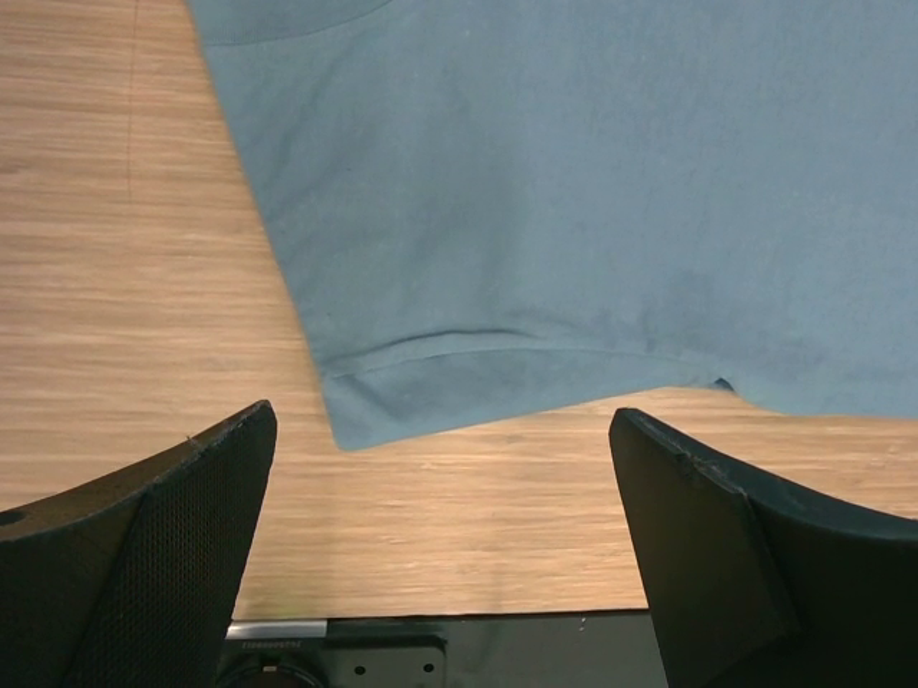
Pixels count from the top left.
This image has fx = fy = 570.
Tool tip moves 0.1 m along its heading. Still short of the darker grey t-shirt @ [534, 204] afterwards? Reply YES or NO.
YES.
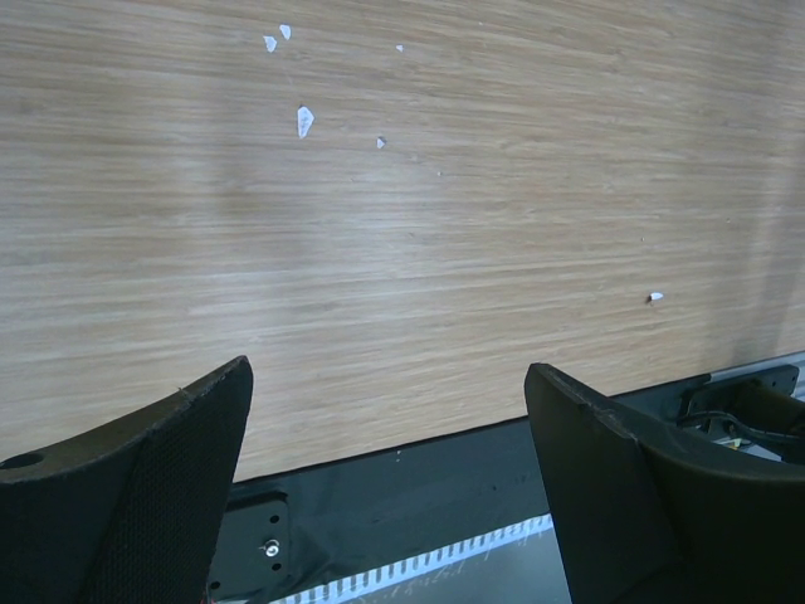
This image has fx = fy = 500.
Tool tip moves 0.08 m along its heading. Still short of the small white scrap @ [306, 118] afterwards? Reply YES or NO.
YES.
